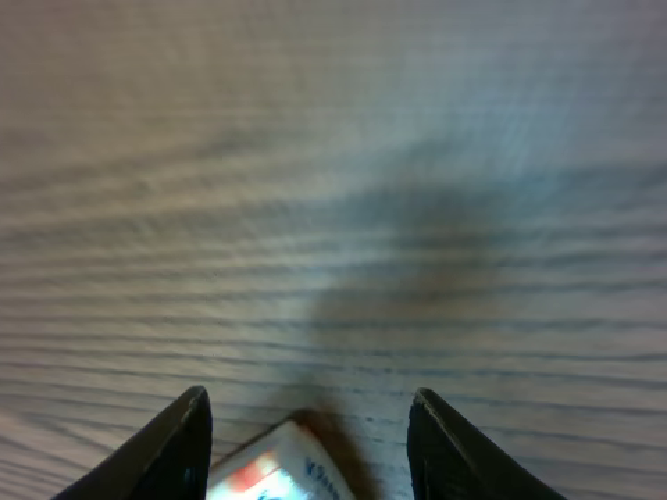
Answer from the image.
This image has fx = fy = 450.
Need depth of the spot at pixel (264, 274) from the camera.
157 millimetres
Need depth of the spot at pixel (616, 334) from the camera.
136 millimetres
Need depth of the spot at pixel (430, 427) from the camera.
81 millimetres
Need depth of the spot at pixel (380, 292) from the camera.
149 millimetres
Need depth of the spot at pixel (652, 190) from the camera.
132 millimetres
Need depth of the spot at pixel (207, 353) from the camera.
163 millimetres
